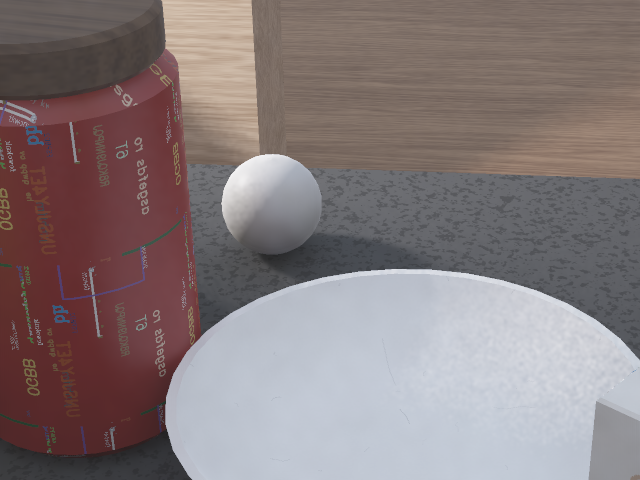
Which sits closer to the camera, pixel [119, 203] or pixel [585, 273], in this frame?
(A) pixel [585, 273]
(B) pixel [119, 203]

B

distance camera the ball at [271, 204]
(A) 37.9 inches
(B) 169.4 inches
(C) 80.1 inches
(D) 17.9 inches

D

distance camera pixel [174, 107]
(A) 13.5 inches
(B) 5.2 inches
(C) 8.4 inches
(D) 21.9 inches

A

